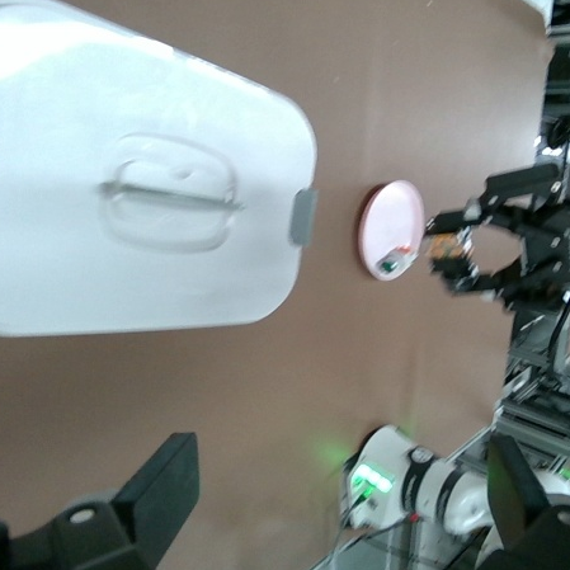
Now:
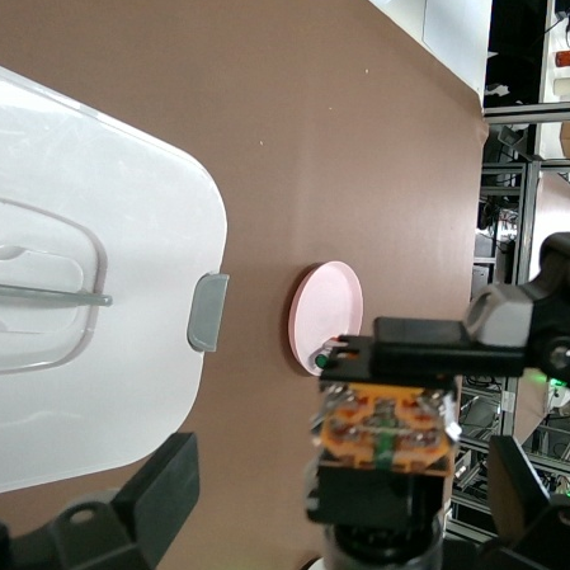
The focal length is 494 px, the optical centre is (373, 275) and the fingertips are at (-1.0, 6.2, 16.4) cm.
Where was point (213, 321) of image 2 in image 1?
[306, 225]
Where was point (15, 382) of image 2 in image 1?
[188, 260]
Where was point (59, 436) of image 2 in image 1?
[211, 297]
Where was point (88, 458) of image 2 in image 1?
[226, 315]
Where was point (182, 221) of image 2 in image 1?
[285, 150]
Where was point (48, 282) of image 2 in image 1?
[204, 194]
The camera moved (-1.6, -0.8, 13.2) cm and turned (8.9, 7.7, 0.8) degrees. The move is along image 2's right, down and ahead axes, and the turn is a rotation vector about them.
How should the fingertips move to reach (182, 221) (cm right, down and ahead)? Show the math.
In image 1: (285, 150)
Lens distortion: small
Corrected for the turn = (285, 150) rotated by (-8.9, -7.7, -0.8) degrees = (216, 228)
Shift in x = 216 - 182 = 34 px
Pixels from centre = 216 - 373 = -157 px
Depth = (focal length * move right - pixels from centre * move ahead) / shift = (494 * (-1.6) - (-157) * 13.2) / 34 = (-790.4 - (-2072.4)) / 34 = 1282 / 34 = 37.7 cm
Right of the camera: about -14.7 cm
Down from the camera: about -4.2 cm
Offset = (right, down, depth) - fingertips = (-14.7, -4.2, 37.7) - (-1.0, 6.2, 16.4) = (-13.7, -10.4, 21.3) cm
Would the fingertips close on that exact spot? no
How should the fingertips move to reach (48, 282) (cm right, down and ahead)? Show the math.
In image 1: (204, 194)
Lens distortion: small
Corrected for the turn = (204, 194) rotated by (-8.9, -7.7, -0.8) degrees = (128, 272)
Shift in x = 128 - 48 = 80 px
Pixels from centre = 128 - 373 = -245 px
Depth = (focal length * move right - pixels from centre * move ahead) / shift = (494 * (-1.6) - (-245) * 13.2) / 80 = (-790.4 - (-3234)) / 80 = 2443.6 / 80 = 30.5 cm
Right of the camera: about -20.3 cm
Down from the camera: about 0.4 cm
Offset = (right, down, depth) - fingertips = (-20.3, 0.4, 30.5) - (-1.0, 6.2, 16.4) = (-19.3, -5.8, 14.1) cm
Would the fingertips close on that exact spot? no
